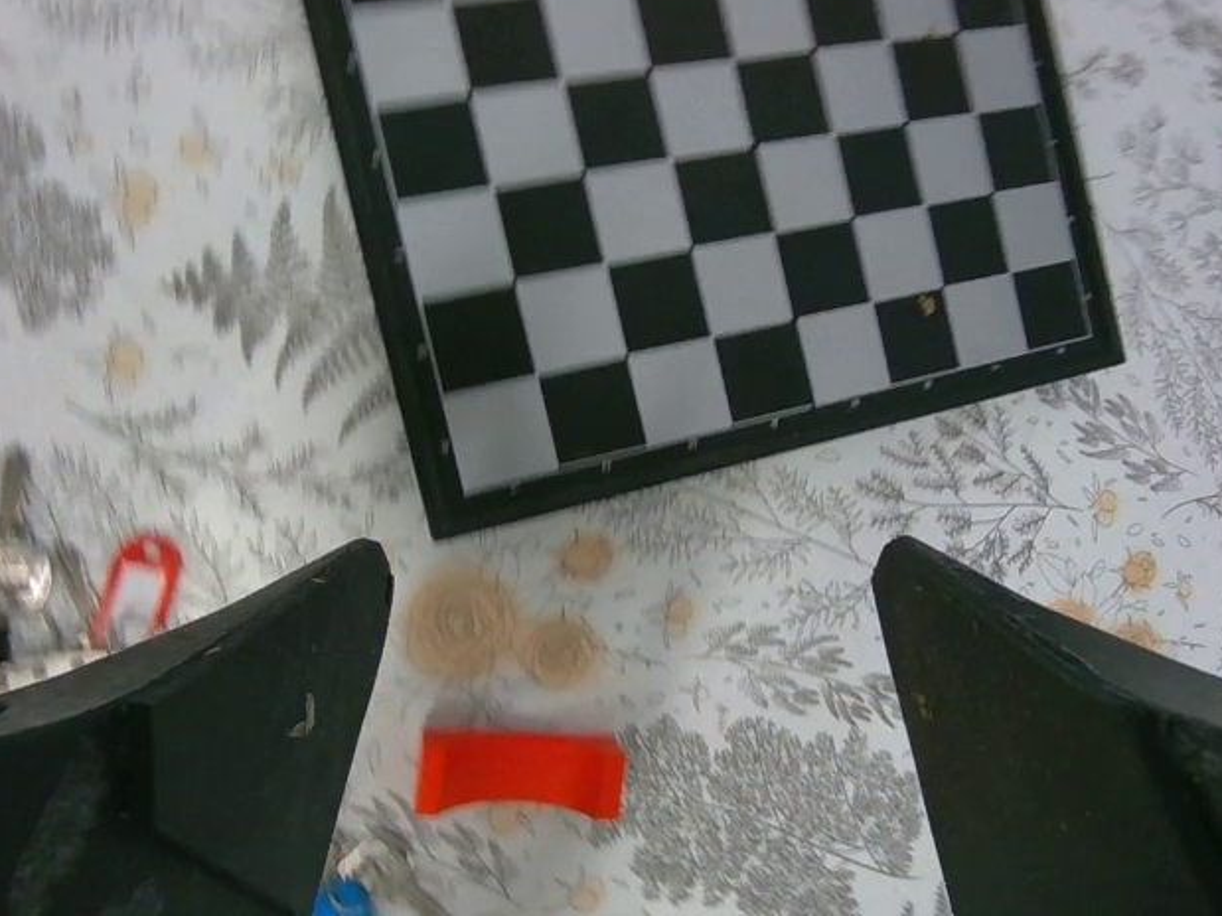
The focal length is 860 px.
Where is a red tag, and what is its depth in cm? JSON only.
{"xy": [137, 599], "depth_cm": 30.0}
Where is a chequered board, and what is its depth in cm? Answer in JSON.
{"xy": [717, 190], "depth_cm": 33.8}
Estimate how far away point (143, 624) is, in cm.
30.1
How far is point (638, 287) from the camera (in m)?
0.33
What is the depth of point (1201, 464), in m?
0.42
